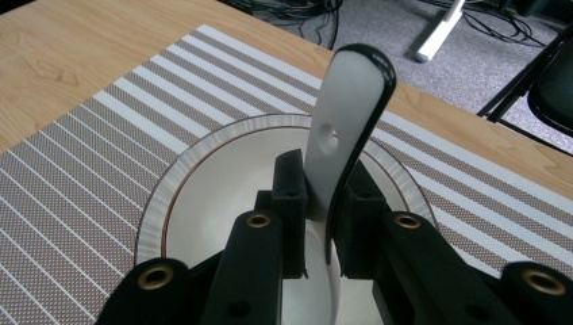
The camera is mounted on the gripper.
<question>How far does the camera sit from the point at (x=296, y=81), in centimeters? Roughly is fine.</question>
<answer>29cm.</answer>
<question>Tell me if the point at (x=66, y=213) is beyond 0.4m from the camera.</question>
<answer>Nope.</answer>
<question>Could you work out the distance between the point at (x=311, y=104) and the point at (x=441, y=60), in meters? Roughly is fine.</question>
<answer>1.34m.</answer>
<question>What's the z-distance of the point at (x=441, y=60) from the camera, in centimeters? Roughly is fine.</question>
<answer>134cm.</answer>
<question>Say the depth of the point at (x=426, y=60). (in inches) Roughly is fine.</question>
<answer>52in.</answer>
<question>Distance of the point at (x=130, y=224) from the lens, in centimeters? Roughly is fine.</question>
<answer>20cm.</answer>
